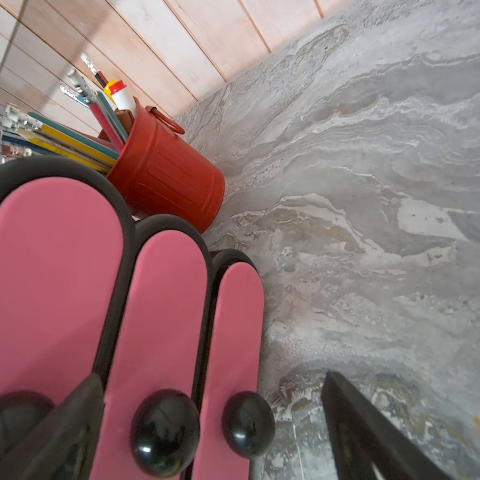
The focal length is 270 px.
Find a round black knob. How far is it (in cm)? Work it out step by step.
Location: (165, 422)
Opposite edges: (131, 429), (199, 437)
Span in pixels = sqrt((199 - 131)^2 + (437 - 429)^2) = 68 px
Physical span: about 2.9 cm
Distance = focal length * physical span / span in pixels = 270 * 2.9 / 68 = 11.5 cm
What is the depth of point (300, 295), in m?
0.196
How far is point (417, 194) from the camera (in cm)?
16.5
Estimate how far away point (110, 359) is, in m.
0.109
